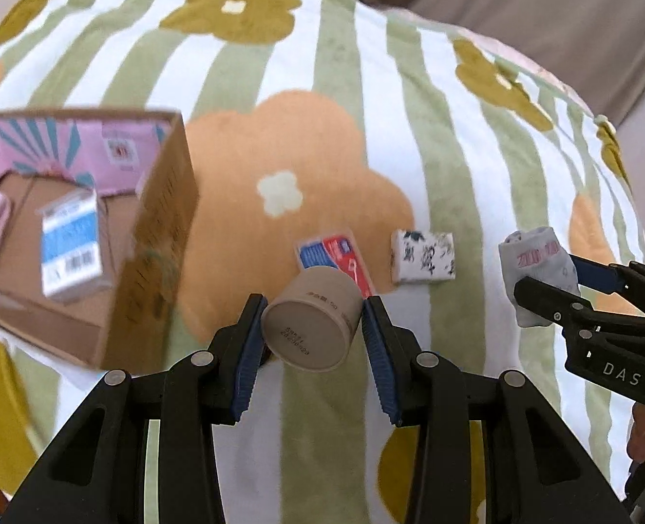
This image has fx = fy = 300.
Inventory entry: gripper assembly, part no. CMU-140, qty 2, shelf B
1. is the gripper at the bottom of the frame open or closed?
Open, jaws apart
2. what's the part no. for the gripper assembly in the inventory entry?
The gripper assembly's part number is CMU-140.
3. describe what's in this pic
Black robot grippers are over a striped, flower-patterned bedcover with a beige cylinder, a few small packs and an open cardboard box on it.
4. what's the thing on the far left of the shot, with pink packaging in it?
It's an open cardboard box.
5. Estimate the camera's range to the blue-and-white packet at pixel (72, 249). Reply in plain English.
Along the camera's viewing axis, the blue-and-white packet at pixel (72, 249) is 7.5 inches out.
